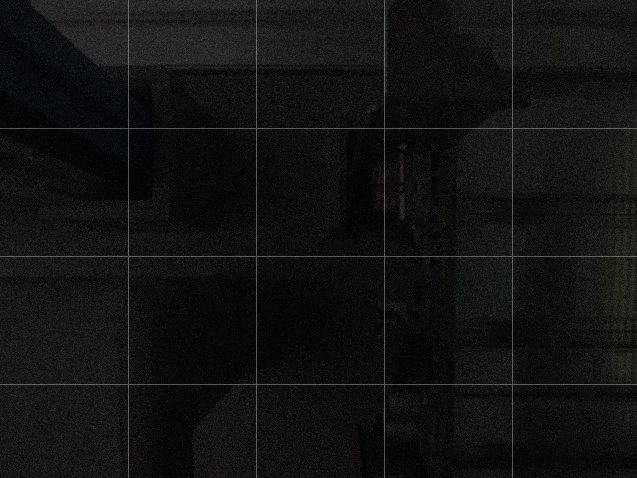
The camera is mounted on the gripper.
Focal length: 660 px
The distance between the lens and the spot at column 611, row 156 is 20.7 cm.
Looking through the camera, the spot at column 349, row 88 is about 20.9 cm away.
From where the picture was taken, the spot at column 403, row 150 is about 12.4 cm away.
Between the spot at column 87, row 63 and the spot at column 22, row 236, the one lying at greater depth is the spot at column 22, row 236.
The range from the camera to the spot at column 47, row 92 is 11.5 cm.
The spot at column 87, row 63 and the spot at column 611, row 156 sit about 15.7 cm from each other.
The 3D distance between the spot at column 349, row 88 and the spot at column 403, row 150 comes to 9.0 cm.
